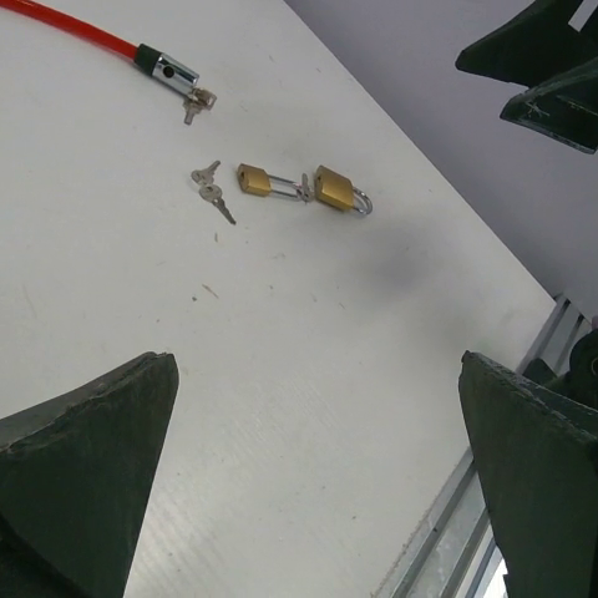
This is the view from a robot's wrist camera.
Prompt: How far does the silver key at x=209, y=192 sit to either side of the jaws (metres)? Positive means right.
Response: -0.096

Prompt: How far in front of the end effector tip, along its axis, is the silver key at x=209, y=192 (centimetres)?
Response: 26.9

